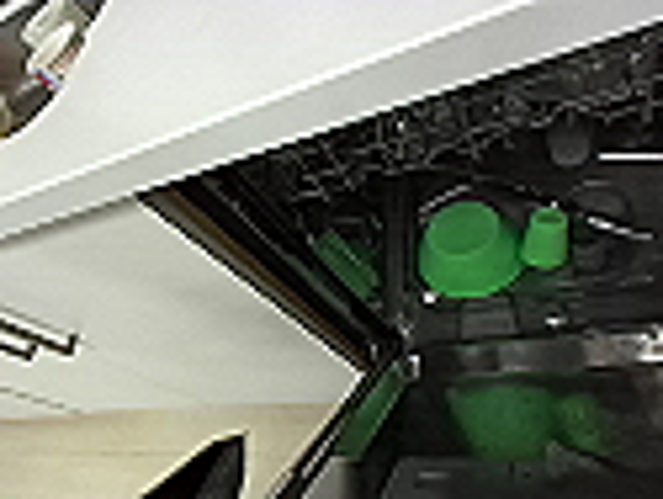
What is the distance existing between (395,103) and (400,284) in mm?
698

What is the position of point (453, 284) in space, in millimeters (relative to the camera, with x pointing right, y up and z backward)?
(232, -66, -915)

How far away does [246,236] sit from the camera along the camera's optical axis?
1.914ft

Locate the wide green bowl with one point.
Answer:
(469,252)

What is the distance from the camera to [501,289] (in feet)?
2.964

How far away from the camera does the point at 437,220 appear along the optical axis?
0.939 meters

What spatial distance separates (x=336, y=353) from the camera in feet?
2.518

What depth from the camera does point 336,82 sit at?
26.9 centimetres

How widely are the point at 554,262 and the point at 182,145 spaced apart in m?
0.738

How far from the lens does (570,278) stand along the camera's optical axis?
867 mm

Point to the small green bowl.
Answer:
(548, 241)

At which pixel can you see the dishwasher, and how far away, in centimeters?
(522, 268), 91.9 centimeters

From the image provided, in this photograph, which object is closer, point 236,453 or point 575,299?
point 236,453

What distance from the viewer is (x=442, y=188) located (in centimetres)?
100.5

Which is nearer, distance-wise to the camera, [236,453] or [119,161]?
[236,453]

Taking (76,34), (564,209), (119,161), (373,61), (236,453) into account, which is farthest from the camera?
(564,209)

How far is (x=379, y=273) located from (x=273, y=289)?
34.9 cm

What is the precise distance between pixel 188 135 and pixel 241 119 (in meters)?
0.042

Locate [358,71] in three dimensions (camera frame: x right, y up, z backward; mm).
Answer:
(14, 98, -263)

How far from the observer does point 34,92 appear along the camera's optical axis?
0.997 metres
